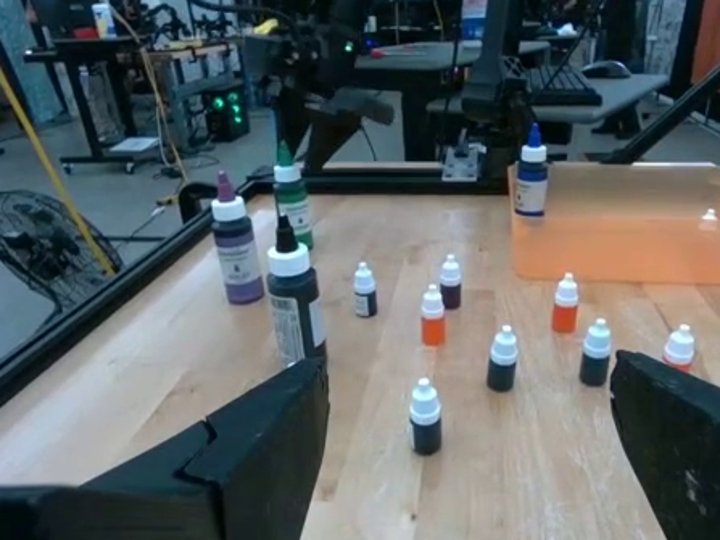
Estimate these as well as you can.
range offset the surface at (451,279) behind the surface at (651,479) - 0.37 m
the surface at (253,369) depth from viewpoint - 0.41 m
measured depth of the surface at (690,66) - 3.89 m
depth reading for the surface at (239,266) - 0.49 m
